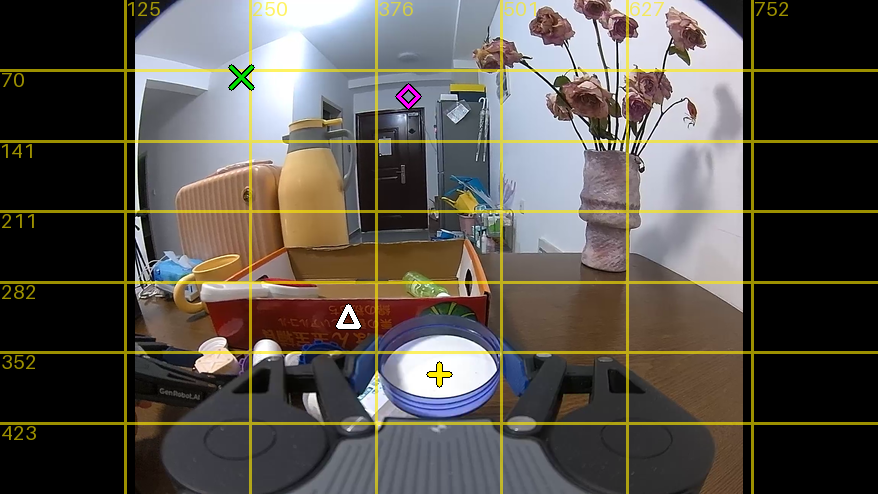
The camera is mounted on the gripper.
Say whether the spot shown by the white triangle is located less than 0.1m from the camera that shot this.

no

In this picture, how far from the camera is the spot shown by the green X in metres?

1.97m

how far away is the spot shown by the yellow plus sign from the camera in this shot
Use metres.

0.12m

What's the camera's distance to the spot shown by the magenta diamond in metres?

4.04m

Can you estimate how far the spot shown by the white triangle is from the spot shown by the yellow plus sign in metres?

0.15m

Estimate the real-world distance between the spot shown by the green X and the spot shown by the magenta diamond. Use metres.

2.78m

